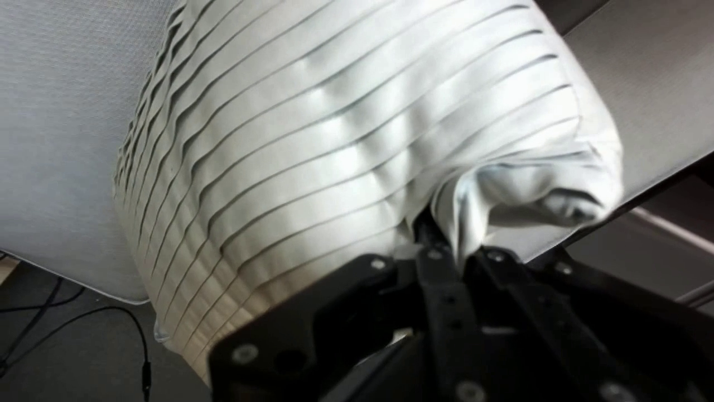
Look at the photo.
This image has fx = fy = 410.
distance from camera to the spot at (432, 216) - 15.4 centimeters
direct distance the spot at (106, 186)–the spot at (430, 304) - 42.7 centimeters
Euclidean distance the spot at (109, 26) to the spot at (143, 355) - 122.0 centimeters
